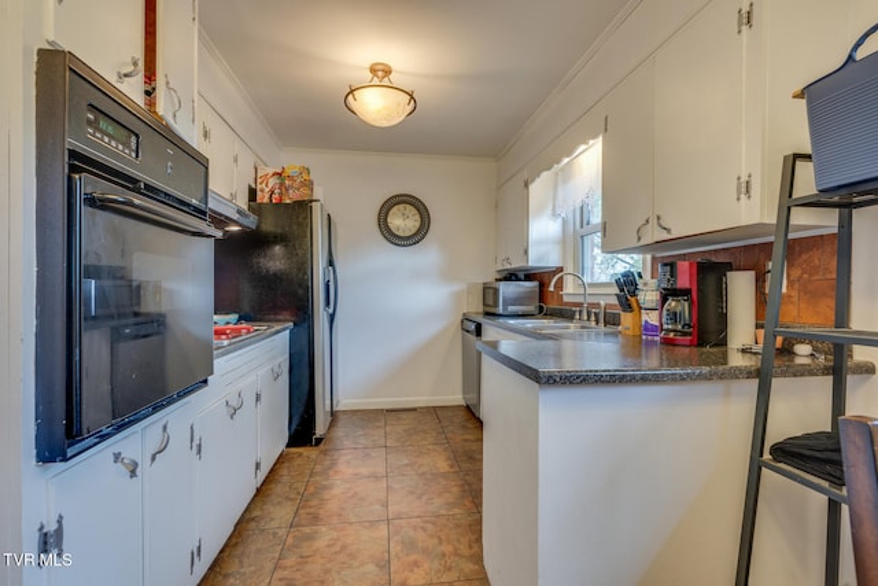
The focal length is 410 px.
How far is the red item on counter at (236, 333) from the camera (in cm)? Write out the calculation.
Endpoints: (213, 333), (255, 330)
Real size ~ 21.7 cm
Size in the image = sqrt((255 - 213)**2 + (333 - 330)**2) = 42 px
Depth = focal length * real size / size in the image = 410 * 21.7 / 42 = 211.8 cm
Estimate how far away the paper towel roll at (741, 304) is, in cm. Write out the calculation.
Endpoints: (741, 270), (741, 348)
Real size ~ 28.0 cm
Size in the image = 348 - 270 = 78 px
Depth = focal length * real size / size in the image = 410 * 28.0 / 78 = 147.2 cm
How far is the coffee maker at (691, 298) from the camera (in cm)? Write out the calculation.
Endpoints: (695, 260), (695, 346)
Real size ~ 31.9 cm
Size in the image = 346 - 260 = 86 px
Depth = focal length * real size / size in the image = 410 * 31.9 / 86 = 152.1 cm
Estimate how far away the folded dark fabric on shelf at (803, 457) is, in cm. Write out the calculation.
Endpoints: (769, 449), (844, 480)
Real size ~ 19.7 cm
Size in the image = sqrt((844 - 769)**2 + (480 - 449)**2) = 81 px
Depth = focal length * real size / size in the image = 410 * 19.7 / 81 = 99.7 cm
